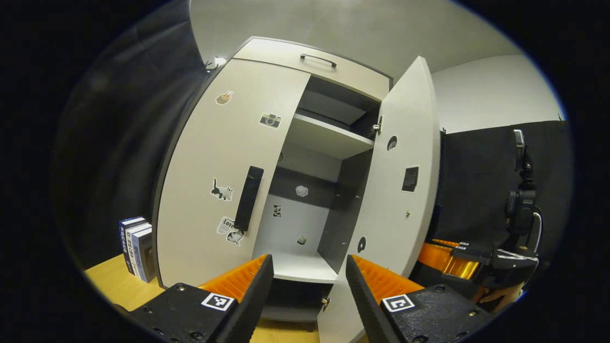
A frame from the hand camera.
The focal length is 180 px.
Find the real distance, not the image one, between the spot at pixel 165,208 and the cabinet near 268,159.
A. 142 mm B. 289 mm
B
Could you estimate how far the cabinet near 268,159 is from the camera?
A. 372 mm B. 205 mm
A
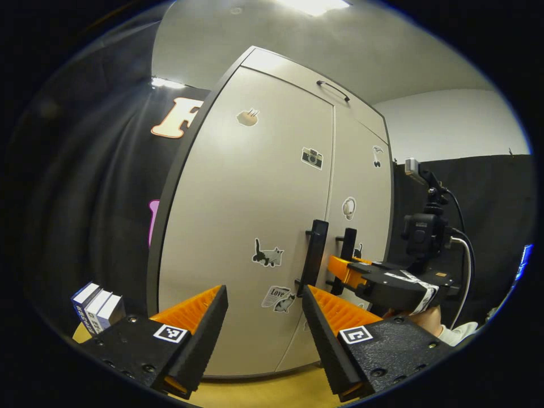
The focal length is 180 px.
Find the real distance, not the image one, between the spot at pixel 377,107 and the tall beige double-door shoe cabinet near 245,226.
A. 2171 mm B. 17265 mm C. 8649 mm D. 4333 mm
A
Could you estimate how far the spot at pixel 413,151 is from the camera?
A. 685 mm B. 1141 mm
B
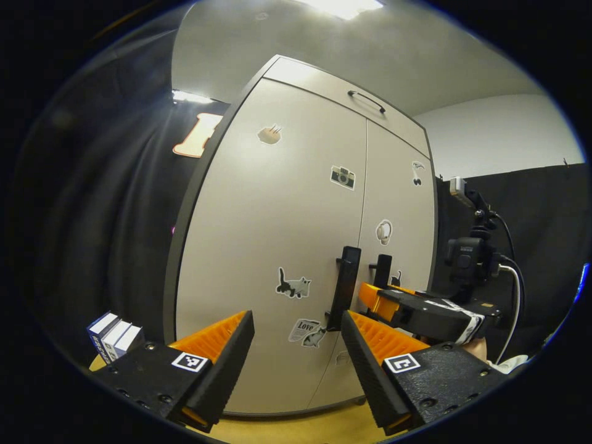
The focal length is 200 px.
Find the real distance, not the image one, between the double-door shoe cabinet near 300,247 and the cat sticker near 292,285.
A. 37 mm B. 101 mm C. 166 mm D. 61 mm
D
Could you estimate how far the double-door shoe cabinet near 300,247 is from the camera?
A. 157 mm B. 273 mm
B
